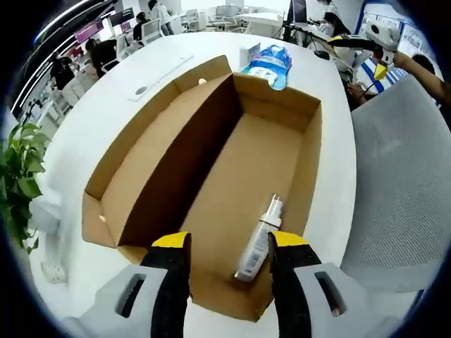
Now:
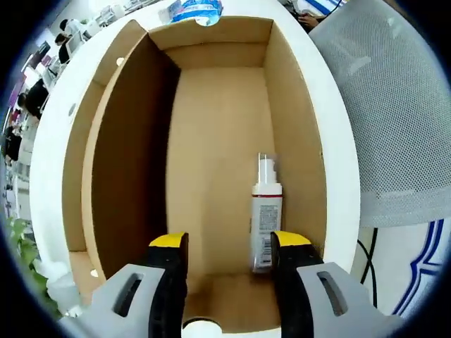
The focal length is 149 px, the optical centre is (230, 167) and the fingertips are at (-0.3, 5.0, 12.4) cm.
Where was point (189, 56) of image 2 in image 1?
[254, 105]
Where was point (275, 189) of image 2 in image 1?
[276, 222]
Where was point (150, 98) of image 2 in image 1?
[216, 124]
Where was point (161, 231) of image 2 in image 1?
[173, 229]
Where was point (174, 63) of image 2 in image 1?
[241, 104]
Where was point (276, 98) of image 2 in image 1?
[301, 161]
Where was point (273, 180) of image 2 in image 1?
[277, 215]
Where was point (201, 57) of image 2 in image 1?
[262, 109]
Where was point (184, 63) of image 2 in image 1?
[249, 108]
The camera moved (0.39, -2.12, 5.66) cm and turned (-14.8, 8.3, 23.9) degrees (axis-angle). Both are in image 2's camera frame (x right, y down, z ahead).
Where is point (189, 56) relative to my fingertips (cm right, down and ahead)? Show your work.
Match in image 1: (254, 105)
Lens distortion: too large to triangulate
Estimated depth ≈ 15.6 cm
Right of the camera ≈ -5.6 cm
Down from the camera ≈ -15.1 cm
Offset = (right, down, depth) - fingertips = (-5.6, -15.1, 15.6) - (-0.3, 5.0, 12.4) = (-5.3, -20.1, 3.2) cm
Between the fingers? no
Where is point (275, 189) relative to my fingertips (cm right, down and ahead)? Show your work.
Match in image 1: (276, 222)
Lens distortion: too large to triangulate
Estimated depth ≈ 13.0 cm
Right of the camera ≈ 4.1 cm
Down from the camera ≈ 2.0 cm
Offset = (right, down, depth) - fingertips = (4.1, 2.0, 13.0) - (-0.3, 5.0, 12.4) = (4.4, -3.0, 0.6) cm
Between the fingers? no
